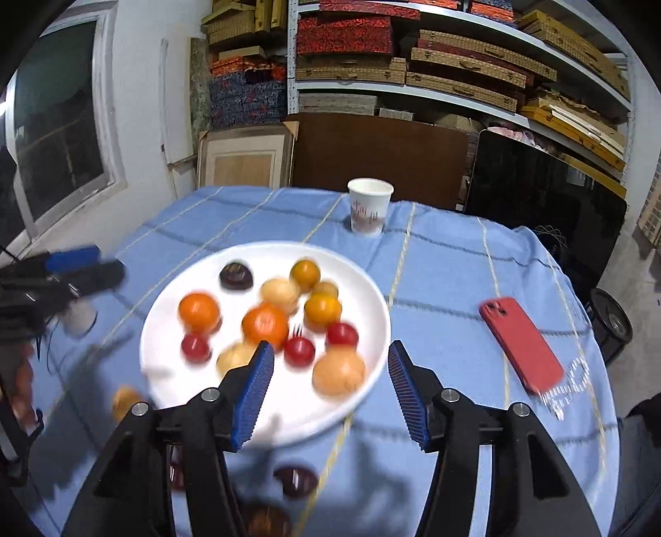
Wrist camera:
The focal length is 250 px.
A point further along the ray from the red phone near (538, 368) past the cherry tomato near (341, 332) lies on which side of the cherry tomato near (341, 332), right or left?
left
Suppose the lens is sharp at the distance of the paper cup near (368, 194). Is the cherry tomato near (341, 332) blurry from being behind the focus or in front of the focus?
in front of the focus
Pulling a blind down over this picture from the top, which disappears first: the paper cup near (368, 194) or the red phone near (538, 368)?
the paper cup
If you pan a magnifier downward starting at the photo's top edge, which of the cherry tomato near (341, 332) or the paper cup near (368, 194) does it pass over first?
the paper cup
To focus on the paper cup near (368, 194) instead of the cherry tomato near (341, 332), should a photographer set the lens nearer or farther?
farther
